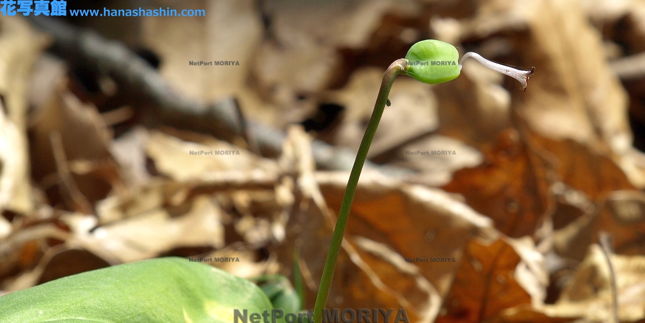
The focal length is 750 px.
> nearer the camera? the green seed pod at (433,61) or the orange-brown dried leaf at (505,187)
green seed pod
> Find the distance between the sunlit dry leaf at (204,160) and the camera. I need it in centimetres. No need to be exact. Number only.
30
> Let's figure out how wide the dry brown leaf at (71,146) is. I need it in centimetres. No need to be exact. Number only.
3
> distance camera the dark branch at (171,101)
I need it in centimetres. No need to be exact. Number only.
34
